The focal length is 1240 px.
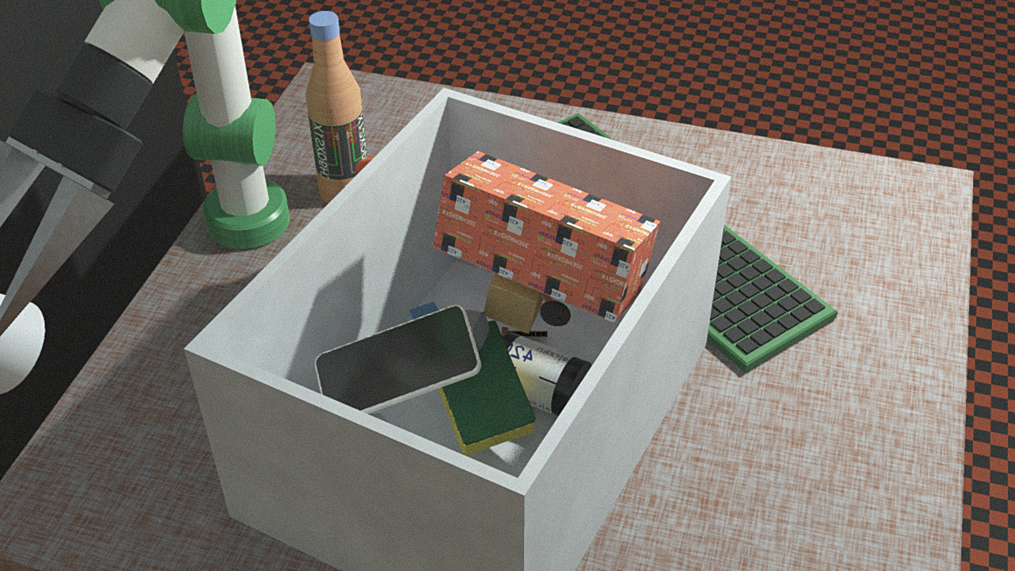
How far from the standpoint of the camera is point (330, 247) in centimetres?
109.9

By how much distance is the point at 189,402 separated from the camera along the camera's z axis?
1.217 m

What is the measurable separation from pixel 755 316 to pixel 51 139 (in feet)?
2.348

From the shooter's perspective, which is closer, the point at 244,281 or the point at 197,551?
the point at 197,551

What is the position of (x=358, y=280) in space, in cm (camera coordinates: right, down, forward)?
(-14.1, -0.5, 116.7)

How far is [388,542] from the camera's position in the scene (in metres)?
1.002

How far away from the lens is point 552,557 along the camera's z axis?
99.0cm

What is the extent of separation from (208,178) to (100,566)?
5.795 ft

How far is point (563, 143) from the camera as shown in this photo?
46.26 inches

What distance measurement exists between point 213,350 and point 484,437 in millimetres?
266

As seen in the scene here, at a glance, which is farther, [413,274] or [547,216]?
[413,274]

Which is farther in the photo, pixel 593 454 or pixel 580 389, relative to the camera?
pixel 593 454

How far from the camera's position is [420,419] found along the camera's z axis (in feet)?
3.922

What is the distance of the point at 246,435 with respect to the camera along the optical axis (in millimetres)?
1007

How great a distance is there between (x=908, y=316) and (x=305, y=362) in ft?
2.057

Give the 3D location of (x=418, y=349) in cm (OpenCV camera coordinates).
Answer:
(-7.7, 5.5, 107.6)

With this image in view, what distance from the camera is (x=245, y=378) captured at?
0.950m
